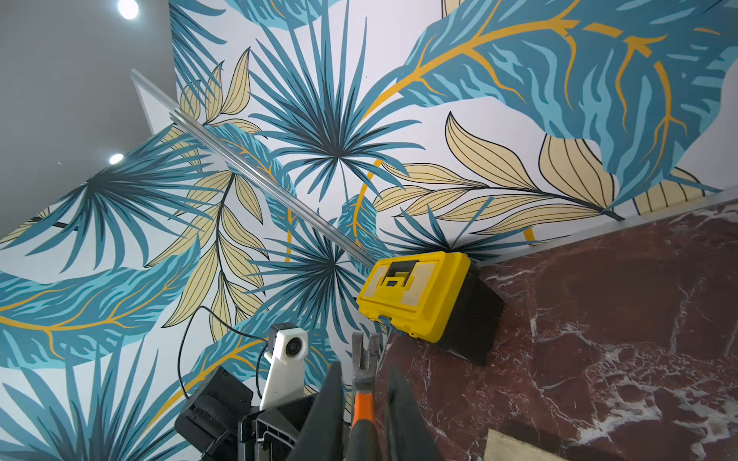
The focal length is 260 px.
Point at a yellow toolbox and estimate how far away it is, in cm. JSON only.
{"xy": [429, 292], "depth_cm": 48.4}
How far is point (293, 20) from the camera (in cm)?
48.1
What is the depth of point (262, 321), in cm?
75.9
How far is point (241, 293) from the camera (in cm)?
75.3
